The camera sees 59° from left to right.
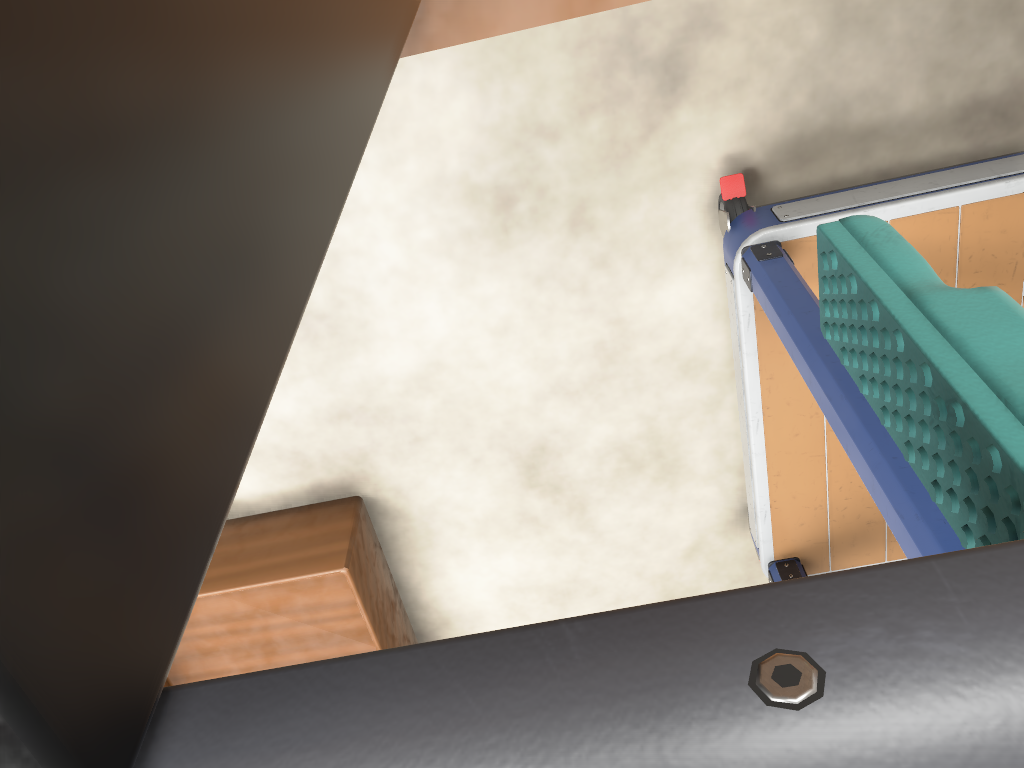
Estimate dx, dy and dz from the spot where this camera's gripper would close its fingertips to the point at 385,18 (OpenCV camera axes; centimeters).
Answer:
(-2.9, -8.9, 8.4)

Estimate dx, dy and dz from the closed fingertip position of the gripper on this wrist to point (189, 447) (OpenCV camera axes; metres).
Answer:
(-0.023, 0.012, -0.075)

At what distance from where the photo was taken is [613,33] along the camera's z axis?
3.753 ft

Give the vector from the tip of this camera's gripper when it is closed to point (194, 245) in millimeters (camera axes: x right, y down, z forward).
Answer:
(-26, -7, -66)

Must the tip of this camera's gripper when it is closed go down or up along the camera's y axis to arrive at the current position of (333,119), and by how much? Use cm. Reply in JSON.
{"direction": "up", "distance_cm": 3.9}

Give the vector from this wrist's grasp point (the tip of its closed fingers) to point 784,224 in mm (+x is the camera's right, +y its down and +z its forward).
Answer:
(344, -192, 970)

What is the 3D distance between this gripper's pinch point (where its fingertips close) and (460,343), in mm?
1224

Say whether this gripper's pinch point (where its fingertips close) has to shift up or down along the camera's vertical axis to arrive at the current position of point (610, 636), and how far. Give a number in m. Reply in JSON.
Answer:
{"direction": "down", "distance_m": 0.024}

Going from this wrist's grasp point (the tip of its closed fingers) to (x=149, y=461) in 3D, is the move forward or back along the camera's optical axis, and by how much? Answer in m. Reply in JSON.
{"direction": "back", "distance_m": 0.082}

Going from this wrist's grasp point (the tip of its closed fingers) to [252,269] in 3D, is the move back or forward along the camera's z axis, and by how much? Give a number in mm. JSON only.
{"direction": "back", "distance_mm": 51}

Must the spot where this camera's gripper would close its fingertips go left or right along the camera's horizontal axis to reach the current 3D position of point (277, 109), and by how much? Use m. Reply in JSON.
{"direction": "left", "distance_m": 0.028}

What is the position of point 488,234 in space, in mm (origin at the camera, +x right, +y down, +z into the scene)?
(-33, -213, 1282)

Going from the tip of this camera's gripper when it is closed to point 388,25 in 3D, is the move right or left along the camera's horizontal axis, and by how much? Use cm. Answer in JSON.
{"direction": "left", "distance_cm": 2.8}

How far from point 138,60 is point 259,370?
3.3 cm

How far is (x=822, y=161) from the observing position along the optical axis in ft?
4.06

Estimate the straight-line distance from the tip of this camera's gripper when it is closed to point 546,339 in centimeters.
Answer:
122.4

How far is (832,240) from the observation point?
0.14m

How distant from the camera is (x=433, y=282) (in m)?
1.32

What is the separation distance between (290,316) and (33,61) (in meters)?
0.05

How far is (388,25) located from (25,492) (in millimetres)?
211
